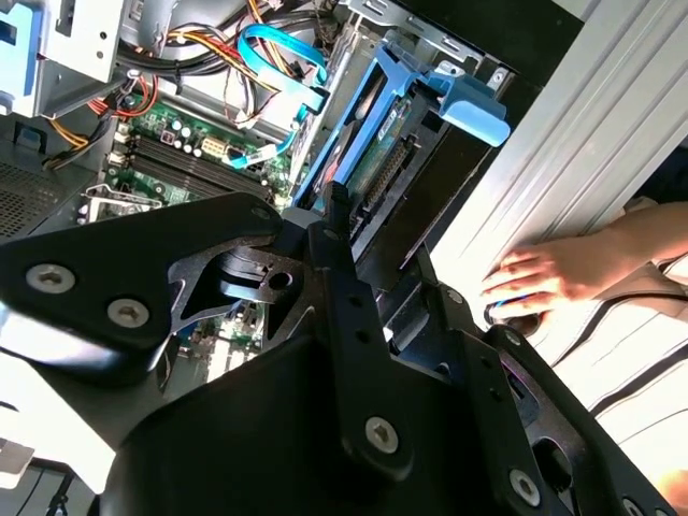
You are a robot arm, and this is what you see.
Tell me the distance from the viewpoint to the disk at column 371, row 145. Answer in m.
about 0.163 meters

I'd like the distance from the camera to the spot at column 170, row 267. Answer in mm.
about 81 millimeters

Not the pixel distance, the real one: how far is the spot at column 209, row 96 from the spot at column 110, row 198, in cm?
about 13.5 centimeters

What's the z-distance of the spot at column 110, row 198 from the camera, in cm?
about 40.1 centimeters

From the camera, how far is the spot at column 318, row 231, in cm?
about 12.3 centimeters

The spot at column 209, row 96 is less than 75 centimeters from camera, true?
yes

